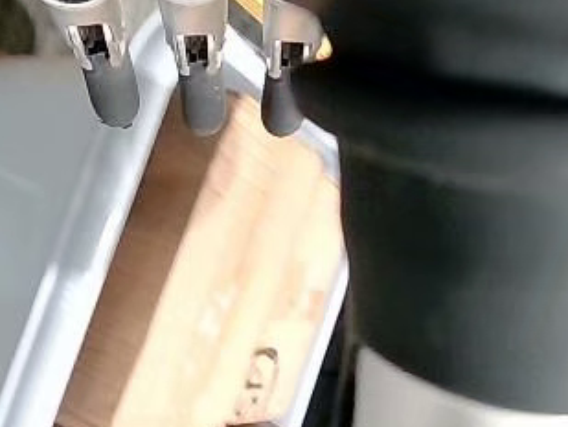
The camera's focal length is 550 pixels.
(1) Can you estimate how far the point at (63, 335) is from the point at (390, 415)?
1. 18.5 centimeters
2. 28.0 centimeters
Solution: 2
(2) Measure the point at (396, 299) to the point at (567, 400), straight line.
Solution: 1.9 centimeters
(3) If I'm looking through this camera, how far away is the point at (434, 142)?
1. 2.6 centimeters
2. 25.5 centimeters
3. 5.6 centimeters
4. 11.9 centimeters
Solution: 3
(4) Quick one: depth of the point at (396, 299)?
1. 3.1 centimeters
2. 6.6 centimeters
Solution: 2
